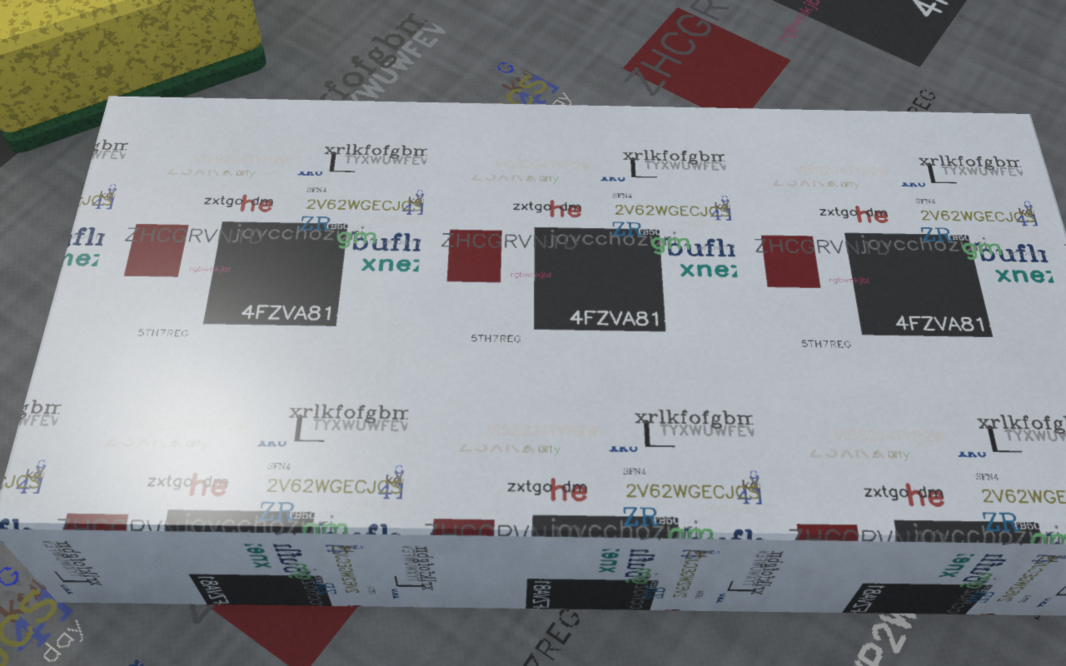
closer to viewer point <271, 604> vs point <166, 94> ... point <271, 604>
point <507, 236> distance from point <196, 226> ... 5.8 cm
point <507, 236> z distance from camera ... 21.8 cm
point <277, 518> or point <196, 226> nearer camera ... point <277, 518>
